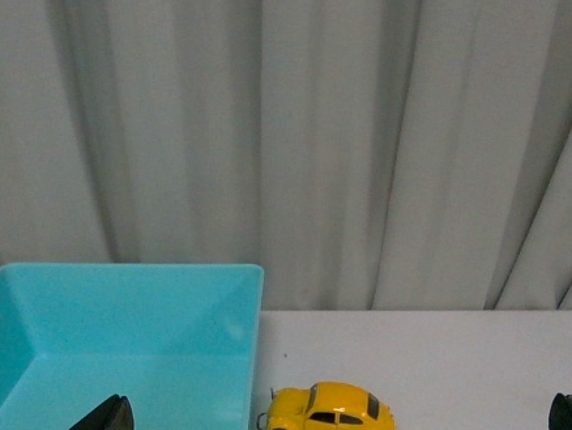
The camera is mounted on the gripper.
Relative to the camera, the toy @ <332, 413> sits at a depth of 16.5 in.
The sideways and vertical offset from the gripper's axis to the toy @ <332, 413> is 1.1 in right and 8.9 in down.
